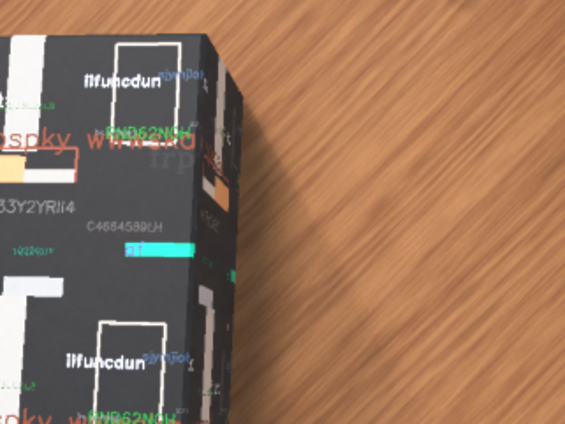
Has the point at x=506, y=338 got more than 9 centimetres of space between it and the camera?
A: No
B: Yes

B

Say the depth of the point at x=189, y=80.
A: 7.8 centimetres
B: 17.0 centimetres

B

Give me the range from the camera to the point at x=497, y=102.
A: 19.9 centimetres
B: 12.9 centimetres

A

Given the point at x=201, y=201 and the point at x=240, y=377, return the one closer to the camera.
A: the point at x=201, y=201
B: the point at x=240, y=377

A

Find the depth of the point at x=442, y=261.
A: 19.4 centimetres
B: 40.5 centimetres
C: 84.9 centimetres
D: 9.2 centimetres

A

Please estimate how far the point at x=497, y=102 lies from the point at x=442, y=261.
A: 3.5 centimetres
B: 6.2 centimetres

A

